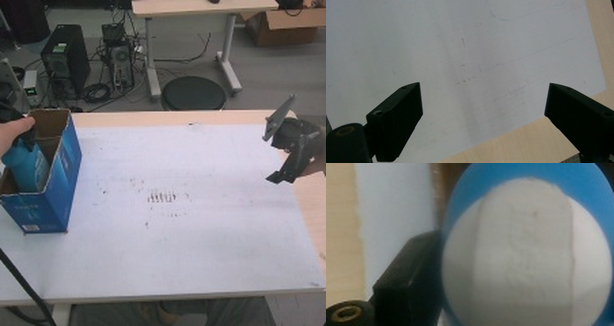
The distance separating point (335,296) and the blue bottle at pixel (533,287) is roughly 0.34 metres.
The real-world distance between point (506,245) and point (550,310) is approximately 0.02 metres.
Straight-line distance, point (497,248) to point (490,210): 0.01 metres.
